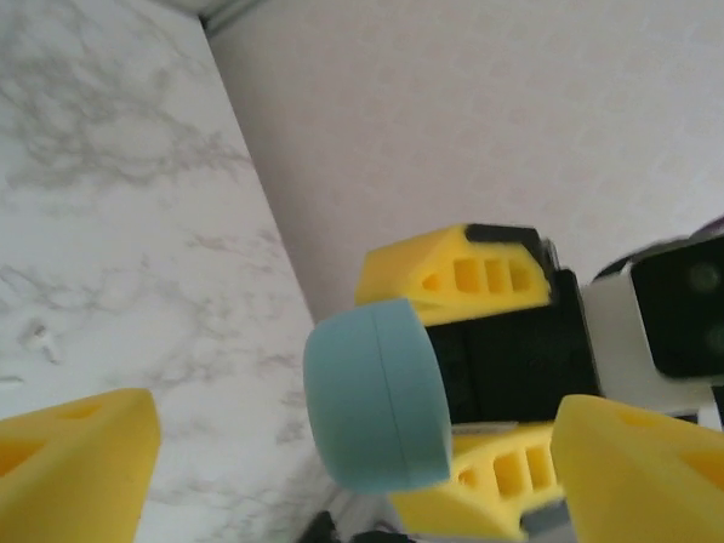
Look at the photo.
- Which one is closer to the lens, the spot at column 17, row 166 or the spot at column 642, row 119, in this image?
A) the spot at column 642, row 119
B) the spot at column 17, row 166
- B) the spot at column 17, row 166
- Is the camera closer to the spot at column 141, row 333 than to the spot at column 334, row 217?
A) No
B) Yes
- B) Yes
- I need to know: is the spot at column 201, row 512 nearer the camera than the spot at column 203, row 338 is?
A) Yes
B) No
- A) Yes
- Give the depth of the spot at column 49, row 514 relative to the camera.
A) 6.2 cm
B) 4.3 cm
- A) 6.2 cm
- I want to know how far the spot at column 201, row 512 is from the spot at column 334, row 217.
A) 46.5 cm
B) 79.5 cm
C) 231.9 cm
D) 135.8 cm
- A) 46.5 cm
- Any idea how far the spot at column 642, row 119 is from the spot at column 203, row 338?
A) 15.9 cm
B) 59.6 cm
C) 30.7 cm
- B) 59.6 cm
